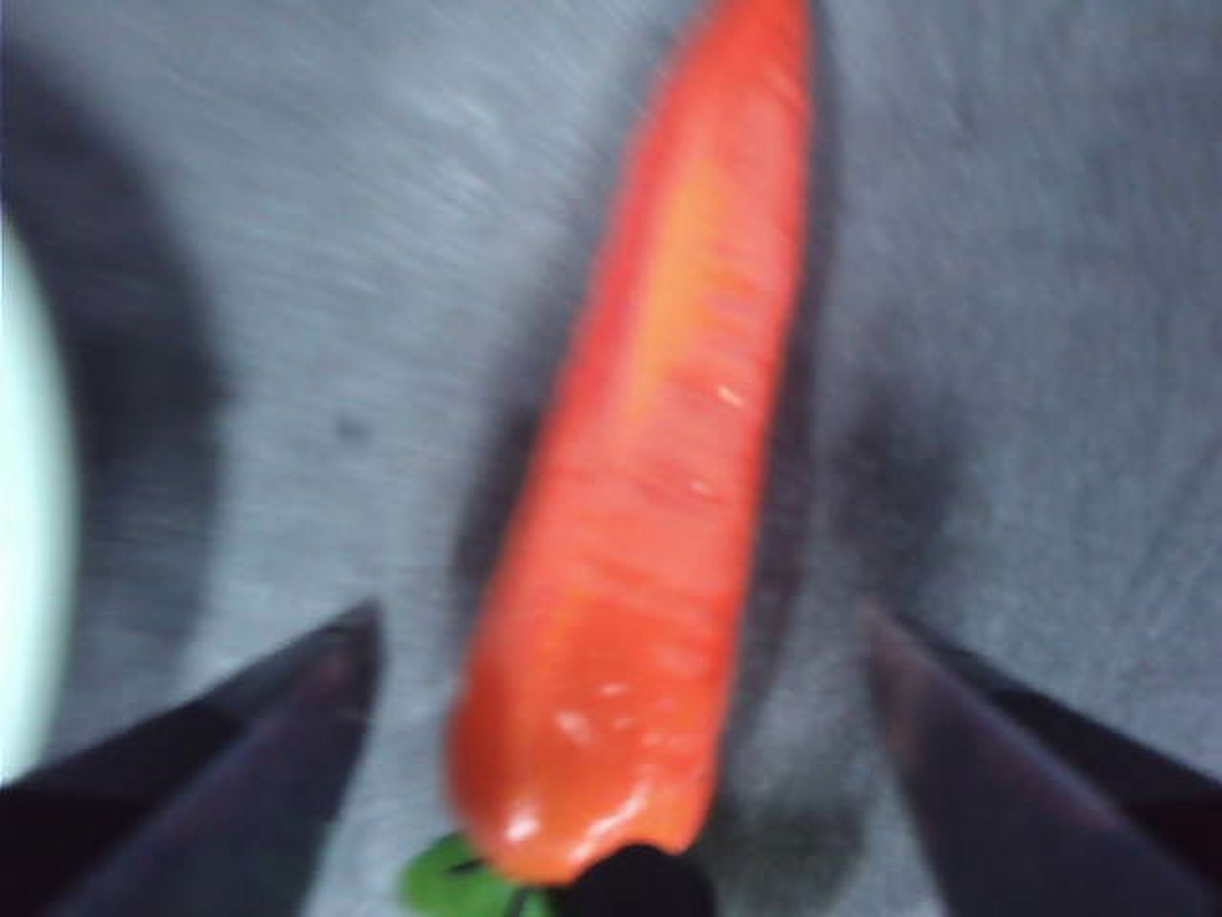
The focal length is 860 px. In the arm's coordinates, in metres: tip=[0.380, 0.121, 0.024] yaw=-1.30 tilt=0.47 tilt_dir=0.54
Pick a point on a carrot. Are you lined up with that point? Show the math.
Carrot: pixel (638, 497)
Where the gripper would land: (625, 622)
Gap right in the picture ~ 0.004 m
Gap up in the picture ~ 0.019 m
Picture right, in the arm's axes = (cos(yaw), sin(yaw)) = (cos(-1.30), sin(-1.30)) = (0.267, -0.964)
Picture up, in the arm's axes = (-sin(yaw), cos(yaw)) = (0.964, 0.267)
Move = gap right * picture right + gap up * picture up = 0.004 * (0.267, -0.964) + 0.019 * (0.964, 0.267) = (0.019, 0.001) m
New position = tip + move = (0.380, 0.121) + (0.019, 0.001) = (0.399, 0.122) m
Distance to move = sqrt(0.019**2 + 0.001**2) = 0.019 m
Lined up (within 0.02 m)? 0.019 < 0.02, so yes
